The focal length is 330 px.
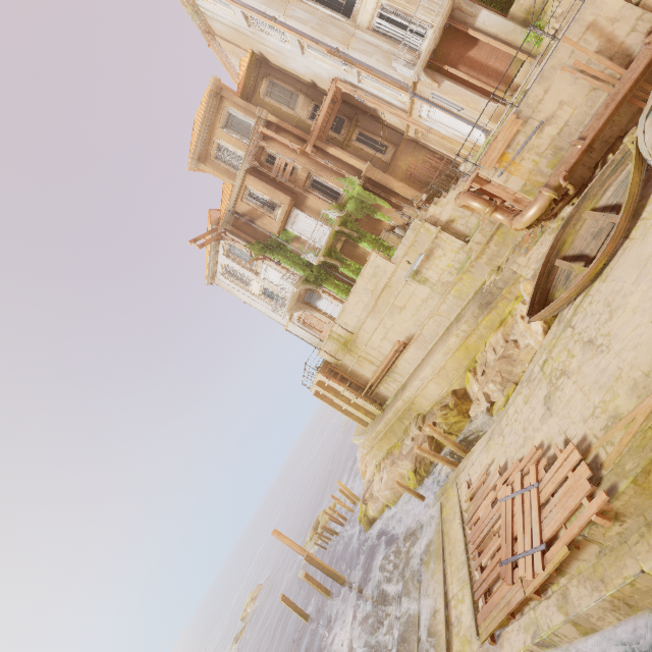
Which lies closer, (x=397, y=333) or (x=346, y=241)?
(x=397, y=333)

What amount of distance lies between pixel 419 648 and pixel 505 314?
12.7m

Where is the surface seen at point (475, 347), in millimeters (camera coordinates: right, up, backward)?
(7211, -1058, -15750)

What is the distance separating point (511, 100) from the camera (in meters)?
14.7

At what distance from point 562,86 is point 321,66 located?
48.0 ft

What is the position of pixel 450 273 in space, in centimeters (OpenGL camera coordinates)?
(636, 267, -1661)

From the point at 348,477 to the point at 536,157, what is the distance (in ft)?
122

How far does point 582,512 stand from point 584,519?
130mm

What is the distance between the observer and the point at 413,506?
58.0 ft

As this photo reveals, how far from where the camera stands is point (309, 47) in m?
19.3

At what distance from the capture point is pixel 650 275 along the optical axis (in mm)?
7641

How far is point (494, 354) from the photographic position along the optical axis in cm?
1425

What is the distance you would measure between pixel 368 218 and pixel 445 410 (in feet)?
44.5

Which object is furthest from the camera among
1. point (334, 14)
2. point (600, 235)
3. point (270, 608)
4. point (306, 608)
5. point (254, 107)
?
point (270, 608)

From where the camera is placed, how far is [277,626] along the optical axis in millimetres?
31828

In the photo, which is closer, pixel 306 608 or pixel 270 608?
pixel 306 608

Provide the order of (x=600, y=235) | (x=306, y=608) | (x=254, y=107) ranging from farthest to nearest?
1. (x=306, y=608)
2. (x=254, y=107)
3. (x=600, y=235)

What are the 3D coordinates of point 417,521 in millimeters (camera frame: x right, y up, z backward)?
(4357, -9323, -15578)

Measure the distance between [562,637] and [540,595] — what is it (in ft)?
2.34

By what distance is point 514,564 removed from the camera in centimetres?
838

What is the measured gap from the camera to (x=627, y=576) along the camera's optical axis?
19.5ft

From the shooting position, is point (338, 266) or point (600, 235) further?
point (338, 266)

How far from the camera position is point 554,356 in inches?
403
